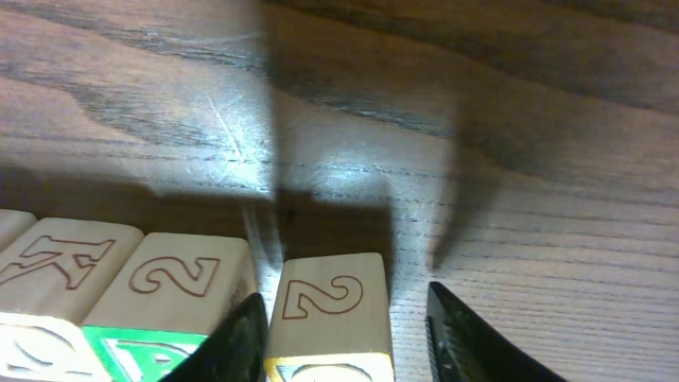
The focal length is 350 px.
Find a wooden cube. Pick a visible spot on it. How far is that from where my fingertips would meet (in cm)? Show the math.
Where the fingertips would meet: pixel (335, 315), depth: about 9.5 cm
Wooden cube: pixel (331, 330), depth: about 7.8 cm
Ahead = object depth - fingertip depth = 7.8 - 9.5 = -1.7 cm
Right of the fingertips: about -0.1 cm
Down from the fingertips: about -0.3 cm
Total distance = sqrt(ahead^2 + right^2 + down^2) = sqrt((-1.7)^2 + (-0.1)^2 + (-0.3)^2) = 1.7 cm
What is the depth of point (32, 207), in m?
0.096
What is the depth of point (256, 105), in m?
0.075
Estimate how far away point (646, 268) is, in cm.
9.7
